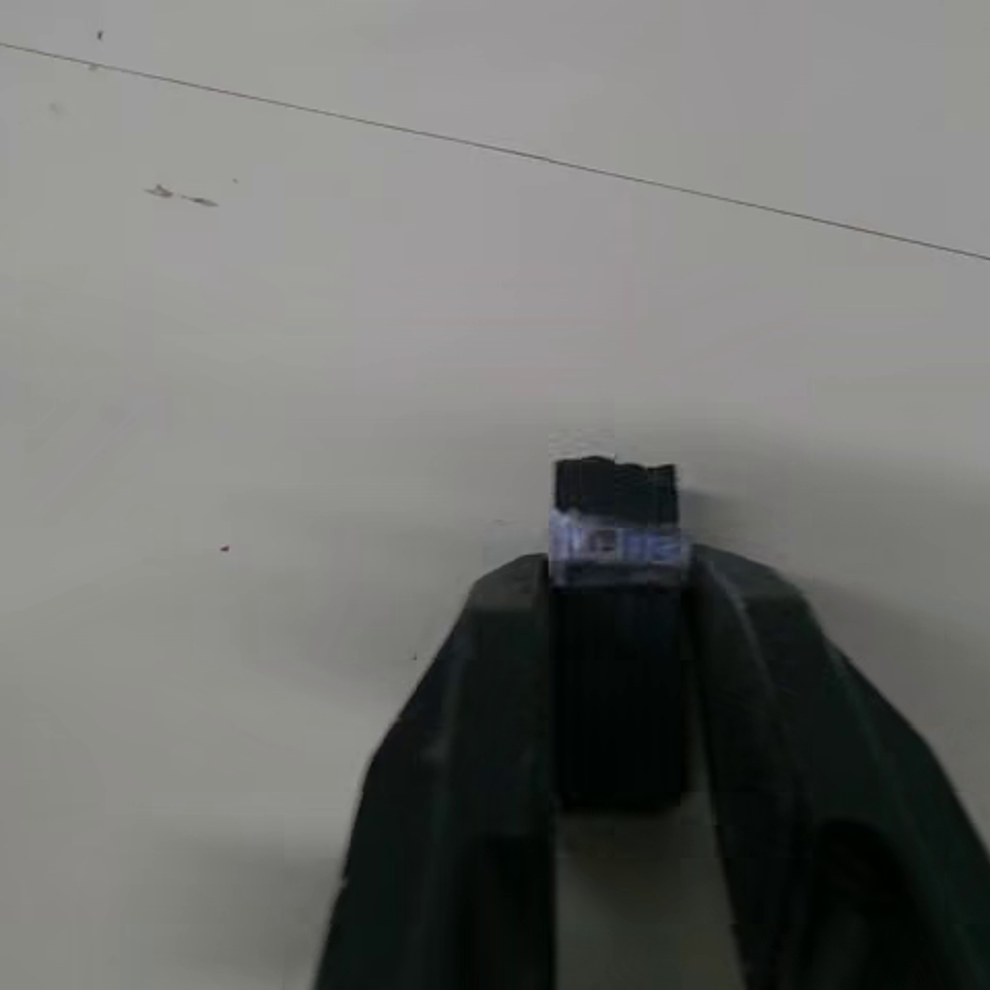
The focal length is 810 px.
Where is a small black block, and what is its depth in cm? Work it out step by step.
Position in the image: (615, 630)
Edge pixels: (618, 465), (618, 809)
Span in the image = 809 - 465 = 344 px
True span ≈ 3.9 cm
Depth = focal length × true span / span in the image = 810 × 3.9 / 344 = 9.2 cm
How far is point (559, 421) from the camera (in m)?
0.11
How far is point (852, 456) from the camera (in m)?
0.11
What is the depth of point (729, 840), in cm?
7.8
